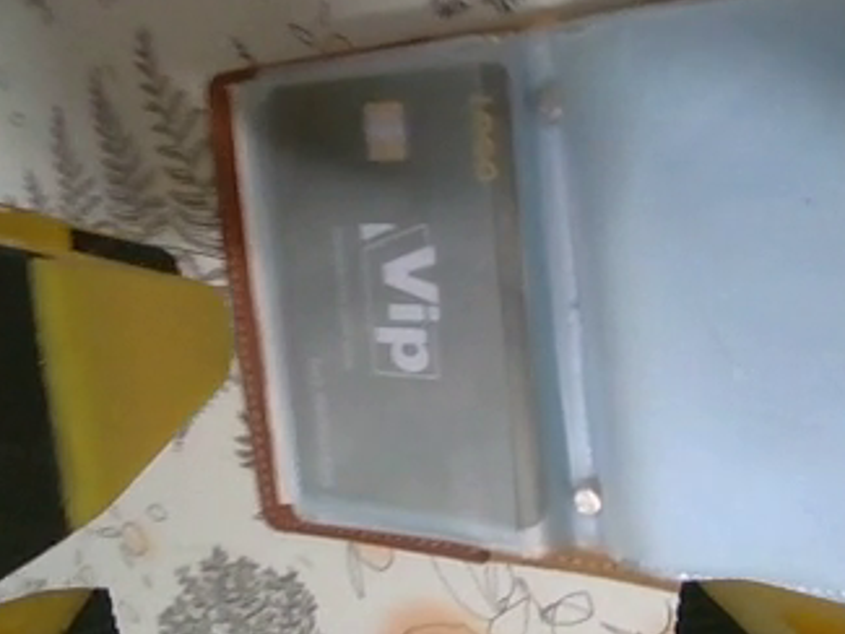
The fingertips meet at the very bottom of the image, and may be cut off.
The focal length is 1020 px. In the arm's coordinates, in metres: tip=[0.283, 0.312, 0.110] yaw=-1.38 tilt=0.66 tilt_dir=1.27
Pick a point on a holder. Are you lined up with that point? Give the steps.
Holder: at (666, 297)
Spot straight below the gripper: (701, 389)
Error right in the picture ≈ -0.006 m
Error up in the picture ≈ 0.014 m
Picture right, in the arm's axes = (cos(yaw), sin(yaw)) = (cos(-1.38), sin(-1.38)) = (0.190, -0.982)
Picture up, in the arm's axes = (-sin(yaw), cos(yaw)) = (0.982, 0.190)
Move = error right * picture right + error up * picture up = -0.006 * (0.190, -0.982) + 0.014 * (0.982, 0.190) = (0.013, 0.009) m
New position = tip + move = (0.283, 0.312) + (0.013, 0.009) = (0.296, 0.321) m
Distance to move = sqrt(0.013^2 + 0.009^2) = 0.016 m
Lined up (within 0.02 m)? 0.016 < 0.02, so yes
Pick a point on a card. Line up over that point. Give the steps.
Card: at (393, 307)
Spot straight below the gripper: (701, 389)
Error right in the picture ≈ -0.060 m
Error up in the picture ≈ 0.007 m
Picture right, in the arm's axes = (cos(yaw), sin(yaw)) = (cos(-1.38), sin(-1.38)) = (0.190, -0.982)
Picture up, in the arm's axes = (-sin(yaw), cos(yaw)) = (0.982, 0.190)
Move = error right * picture right + error up * picture up = -0.060 * (0.190, -0.982) + 0.007 * (0.982, 0.190) = (-0.005, 0.060) m
New position = tip + move = (0.283, 0.312) + (-0.005, 0.060) = (0.278, 0.372) m
Distance to move = sqrt((-0.005)^2 + 0.060^2) = 0.060 m
Lined up before the move (within 0.02 m)? 0.060 >= 0.02, so no
